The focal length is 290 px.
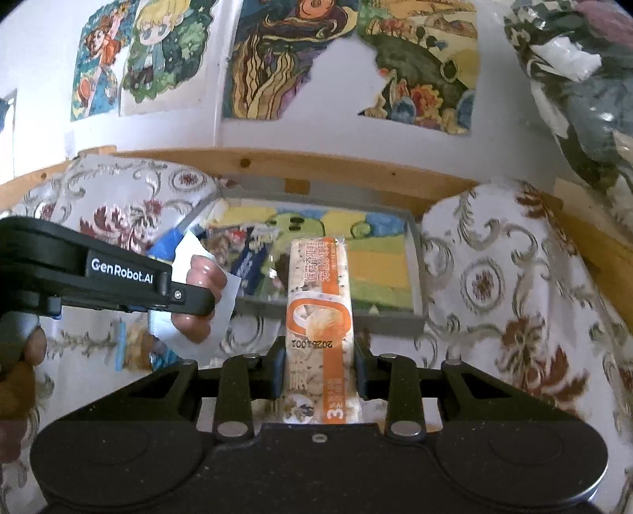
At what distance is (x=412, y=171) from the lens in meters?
0.512

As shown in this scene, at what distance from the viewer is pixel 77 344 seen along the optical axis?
259mm

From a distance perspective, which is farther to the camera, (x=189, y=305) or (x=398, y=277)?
(x=398, y=277)

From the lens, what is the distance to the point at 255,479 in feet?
0.137

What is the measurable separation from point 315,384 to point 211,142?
2.047 ft

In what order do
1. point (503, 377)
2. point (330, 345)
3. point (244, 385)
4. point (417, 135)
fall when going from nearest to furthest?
1. point (244, 385)
2. point (330, 345)
3. point (503, 377)
4. point (417, 135)

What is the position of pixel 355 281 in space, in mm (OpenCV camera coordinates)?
(45, 12, 382)

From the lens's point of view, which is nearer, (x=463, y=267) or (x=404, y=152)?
(x=463, y=267)

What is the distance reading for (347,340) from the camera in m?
0.129

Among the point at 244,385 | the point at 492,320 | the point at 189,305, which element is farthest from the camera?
the point at 492,320

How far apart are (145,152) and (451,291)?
66.0 cm

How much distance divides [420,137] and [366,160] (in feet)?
0.463

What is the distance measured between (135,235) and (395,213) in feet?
1.384

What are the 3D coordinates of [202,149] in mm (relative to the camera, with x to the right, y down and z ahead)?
(-239, -252, 534)

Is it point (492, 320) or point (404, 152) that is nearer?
point (492, 320)

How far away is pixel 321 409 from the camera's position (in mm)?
110

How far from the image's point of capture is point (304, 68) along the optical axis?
50.3cm

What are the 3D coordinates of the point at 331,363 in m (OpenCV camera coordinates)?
(0.005, 0.039, 0.122)

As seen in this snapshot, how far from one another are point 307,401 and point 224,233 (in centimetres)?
34.4

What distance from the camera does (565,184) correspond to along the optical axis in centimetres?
45.5

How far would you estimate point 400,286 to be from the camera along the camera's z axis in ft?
1.234

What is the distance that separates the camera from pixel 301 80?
0.515 meters
